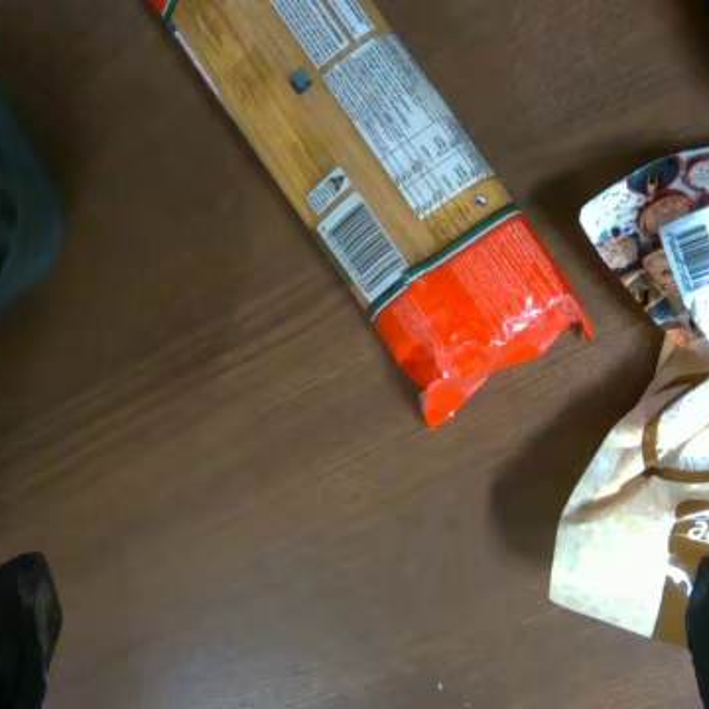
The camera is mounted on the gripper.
Needed: the hand-frame displacement taking the fingertips to the packet at column 355, row 134. Use mm.
10 millimeters to the left, then 42 millimeters up, then 229 millimeters forward
